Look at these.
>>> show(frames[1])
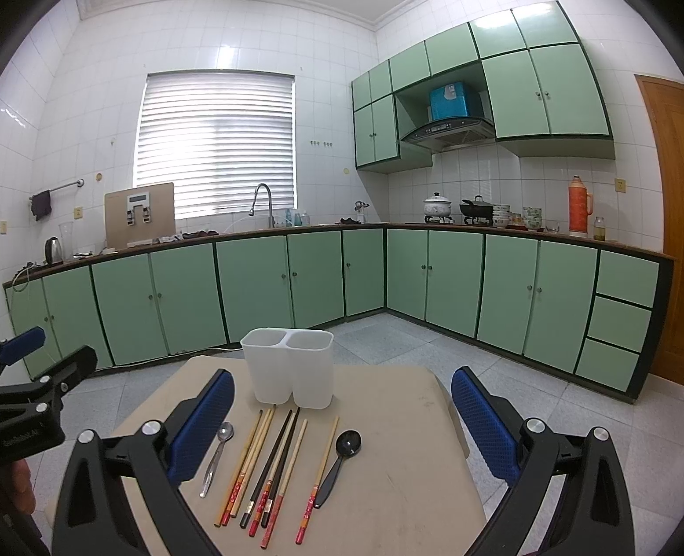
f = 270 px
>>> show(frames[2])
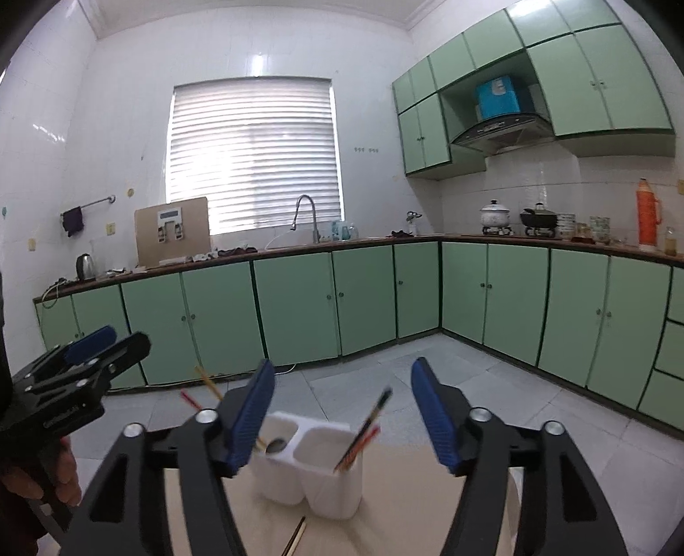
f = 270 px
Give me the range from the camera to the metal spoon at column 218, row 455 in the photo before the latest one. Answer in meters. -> Maybe 0.30 metres.
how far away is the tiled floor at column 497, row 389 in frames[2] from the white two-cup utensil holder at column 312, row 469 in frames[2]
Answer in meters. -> Close to 1.38 metres.
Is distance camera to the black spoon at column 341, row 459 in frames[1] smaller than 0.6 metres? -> yes
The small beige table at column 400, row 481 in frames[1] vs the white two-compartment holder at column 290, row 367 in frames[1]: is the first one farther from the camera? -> no
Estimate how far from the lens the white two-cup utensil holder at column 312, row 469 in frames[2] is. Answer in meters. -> 0.22 metres, roughly.
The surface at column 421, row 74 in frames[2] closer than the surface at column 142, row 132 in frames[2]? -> no
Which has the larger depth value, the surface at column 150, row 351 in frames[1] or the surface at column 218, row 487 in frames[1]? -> The surface at column 150, row 351 in frames[1], I'd say.
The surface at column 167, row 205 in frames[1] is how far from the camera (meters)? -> It's 1.53 metres away.
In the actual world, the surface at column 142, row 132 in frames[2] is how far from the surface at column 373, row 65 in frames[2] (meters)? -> That's roughly 2.28 metres.
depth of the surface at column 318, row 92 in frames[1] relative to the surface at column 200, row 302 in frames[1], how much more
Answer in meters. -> The surface at column 318, row 92 in frames[1] sits 0.73 metres further back.
